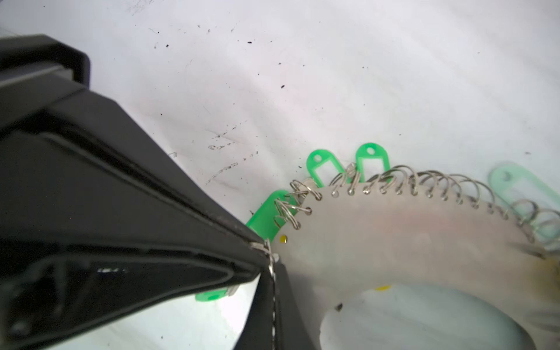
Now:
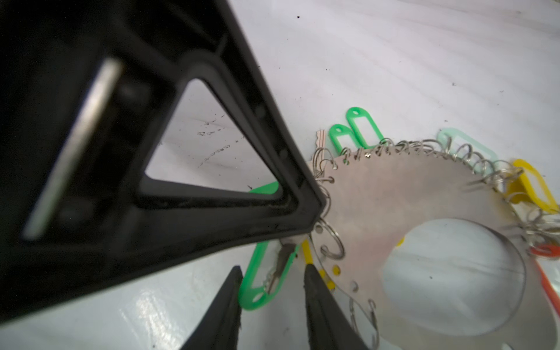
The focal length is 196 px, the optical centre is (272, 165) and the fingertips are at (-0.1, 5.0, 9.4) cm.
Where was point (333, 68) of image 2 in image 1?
[373, 66]
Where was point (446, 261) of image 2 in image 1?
[462, 340]
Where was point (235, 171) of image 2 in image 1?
[239, 193]
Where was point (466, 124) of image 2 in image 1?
[552, 162]
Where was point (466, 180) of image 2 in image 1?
[509, 248]
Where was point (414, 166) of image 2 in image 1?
[430, 214]
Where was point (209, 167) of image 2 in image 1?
[216, 185]
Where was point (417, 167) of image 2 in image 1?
[435, 216]
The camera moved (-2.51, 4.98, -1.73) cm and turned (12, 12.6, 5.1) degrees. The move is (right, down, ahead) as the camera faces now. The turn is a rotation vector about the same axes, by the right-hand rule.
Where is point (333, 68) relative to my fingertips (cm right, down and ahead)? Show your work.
In image 1: (373, 66)
Lens distortion: small
Without the rotation = (373, 66) rotated by (-12, -12.6, -5.1) degrees = (312, 113)
Parallax in y = 113 - 68 = 45 px
Pixels from centre = 113 - 165 = -52 px
Depth = (focal length * move down - pixels from centre * move ahead) / parallax = (196 * 4.98 - (-52) * (-1.73)) / 45 = (976.08 - 89.96) / 45 = 886.12 / 45 = 19.7 cm
Right of the camera ≈ 6.2 cm
Down from the camera ≈ -9.1 cm
Offset = (right, down, depth) - fingertips = (6.2, -9.1, 19.7) - (-0.1, 5.0, 9.4) = (6.3, -14.1, 10.3) cm
If I closed now, would that point be between the fingertips? no
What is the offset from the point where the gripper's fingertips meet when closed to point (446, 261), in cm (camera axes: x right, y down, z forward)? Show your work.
In image 1: (462, 340)
Lens distortion: small
Without the rotation = (462, 340) rotated by (-12, -12.6, -5.1) degrees = (436, 366)
Parallax in y = 366 - 261 = 105 px
Pixels from centre = 366 - 165 = 201 px
Depth = (focal length * move down - pixels from centre * move ahead) / parallax = (196 * 4.98 - 201 * (-1.73)) / 105 = (976.08 - (-347.73)) / 105 = 1323.81 / 105 = 12.6 cm
Right of the camera ≈ 11.3 cm
Down from the camera ≈ 5.8 cm
Offset = (right, down, depth) - fingertips = (11.3, 5.8, 12.6) - (-0.1, 5.0, 9.4) = (11.4, 0.8, 3.2) cm
If I closed now, would that point be between the fingertips? no
